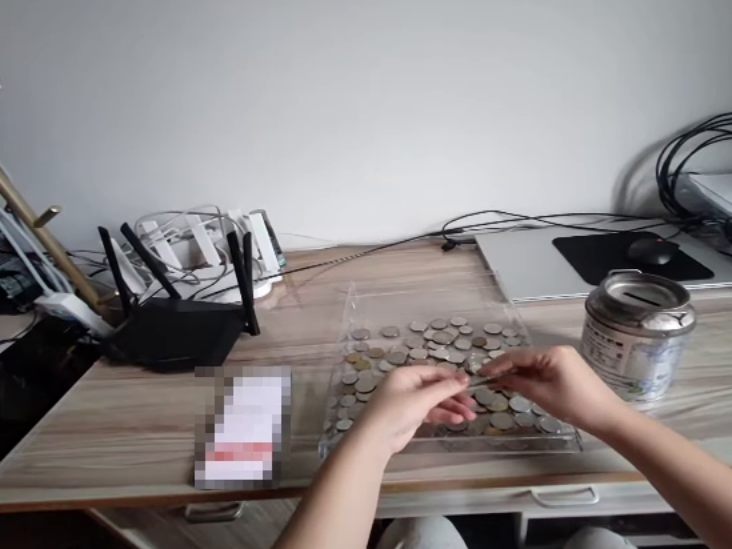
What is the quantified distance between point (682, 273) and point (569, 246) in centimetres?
16.9

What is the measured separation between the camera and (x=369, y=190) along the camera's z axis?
1.267 metres

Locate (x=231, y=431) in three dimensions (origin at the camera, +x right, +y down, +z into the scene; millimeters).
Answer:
(-147, 222, 498)

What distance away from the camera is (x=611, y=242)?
70.2 cm

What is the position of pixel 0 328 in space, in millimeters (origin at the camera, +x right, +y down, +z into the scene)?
(-741, 137, 893)

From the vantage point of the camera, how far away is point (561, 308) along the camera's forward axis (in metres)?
0.558

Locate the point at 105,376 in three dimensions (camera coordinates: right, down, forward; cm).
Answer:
(-36.6, 18.5, 63.0)

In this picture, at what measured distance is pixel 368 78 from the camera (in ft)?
4.108

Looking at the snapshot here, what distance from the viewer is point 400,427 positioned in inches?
15.33

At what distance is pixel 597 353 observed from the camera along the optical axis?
45.1 cm

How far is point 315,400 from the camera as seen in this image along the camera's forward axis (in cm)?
53.0

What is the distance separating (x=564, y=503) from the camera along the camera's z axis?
0.508m

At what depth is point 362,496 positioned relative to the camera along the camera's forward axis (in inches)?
14.43
